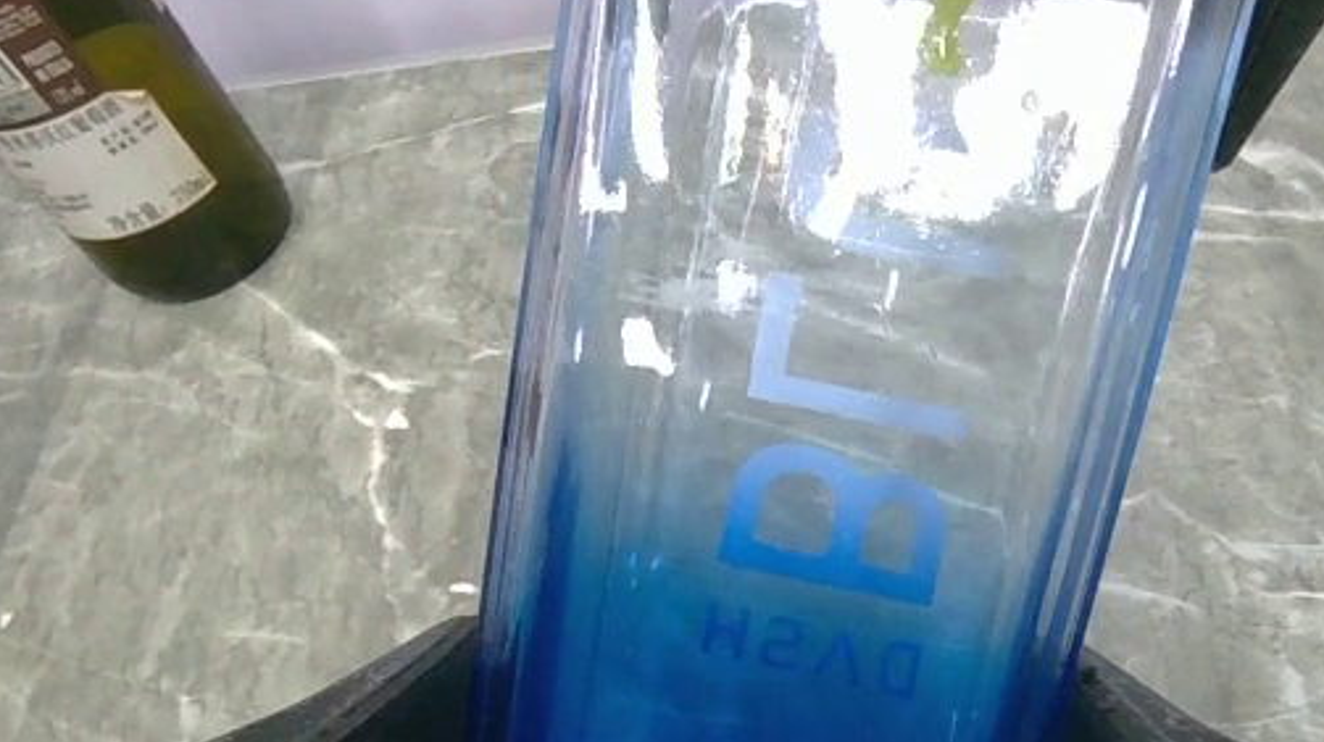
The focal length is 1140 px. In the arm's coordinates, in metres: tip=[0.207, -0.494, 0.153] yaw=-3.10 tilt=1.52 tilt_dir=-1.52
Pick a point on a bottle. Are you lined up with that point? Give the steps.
Bottle: pixel (827, 538)
Where the gripper would land if lowered vertically: (761, 650)
Offset right in the image ≈ 0.017 m
Offset up in the image ≈ -0.016 m (measured in the arm's xy plane; from this camera angle, the point appears above the landing spot)
Image right, in the arm's axes = (cos(yaw), sin(yaw)) = (cos(-3.10), sin(-3.10)) = (-0.999, -0.042)
Image up, in the arm's axes = (-sin(yaw), cos(yaw)) = (0.042, -0.999)
Move = offset right · image right + offset up · image up = 0.017 · (-0.999, -0.042) + (-0.016) · (0.042, -0.999) = (-0.018, 0.015) m
Target = tip + move = (0.207, -0.494) + (-0.018, 0.015) = (0.189, -0.479) m
Distance to move = √((-0.018)² + 0.015²) = 0.023 m
Lined up (within 0.02 m)? 0.023 ≥ 0.02, so no
